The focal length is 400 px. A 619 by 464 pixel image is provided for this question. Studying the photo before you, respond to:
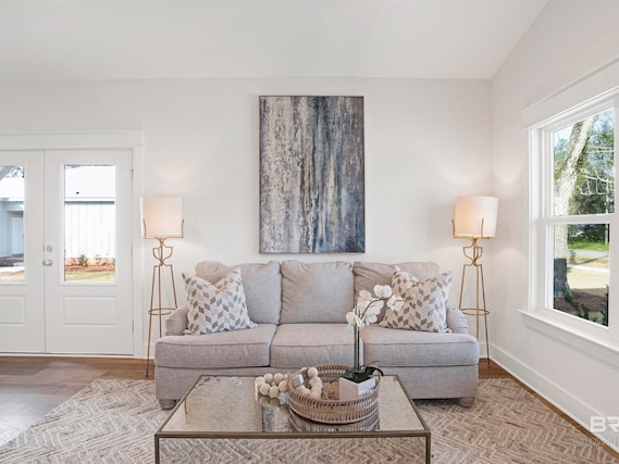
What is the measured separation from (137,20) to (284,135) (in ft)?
4.83

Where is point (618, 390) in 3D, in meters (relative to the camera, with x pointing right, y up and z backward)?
(1.72, -0.88, -2.18)

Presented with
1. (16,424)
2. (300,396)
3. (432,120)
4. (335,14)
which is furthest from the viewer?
(432,120)

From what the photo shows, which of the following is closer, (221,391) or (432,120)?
(221,391)

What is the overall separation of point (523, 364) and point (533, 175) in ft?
4.94

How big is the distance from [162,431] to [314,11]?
9.84ft

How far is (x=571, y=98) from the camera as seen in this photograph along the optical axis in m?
2.55

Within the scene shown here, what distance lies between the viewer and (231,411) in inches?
71.5

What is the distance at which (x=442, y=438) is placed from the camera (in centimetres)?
229

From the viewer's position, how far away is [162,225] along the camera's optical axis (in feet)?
10.9

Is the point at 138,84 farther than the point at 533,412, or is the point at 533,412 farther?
the point at 138,84

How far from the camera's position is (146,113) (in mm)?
3741

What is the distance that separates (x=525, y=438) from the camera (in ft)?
7.46

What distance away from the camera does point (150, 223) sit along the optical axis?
3.32 meters

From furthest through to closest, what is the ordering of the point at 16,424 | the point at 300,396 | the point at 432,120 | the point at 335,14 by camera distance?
the point at 432,120 > the point at 335,14 > the point at 16,424 > the point at 300,396

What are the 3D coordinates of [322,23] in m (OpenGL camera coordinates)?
(0.11, 1.68, -3.18)

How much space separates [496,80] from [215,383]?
3474 millimetres

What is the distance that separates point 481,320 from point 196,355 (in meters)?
2.62

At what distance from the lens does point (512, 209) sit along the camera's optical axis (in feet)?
11.0

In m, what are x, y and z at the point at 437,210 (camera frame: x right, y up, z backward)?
(1.21, 0.20, -3.71)

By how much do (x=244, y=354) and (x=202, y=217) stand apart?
1549mm

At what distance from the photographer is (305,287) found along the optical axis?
3.30 metres

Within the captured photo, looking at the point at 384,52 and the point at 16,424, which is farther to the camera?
the point at 384,52
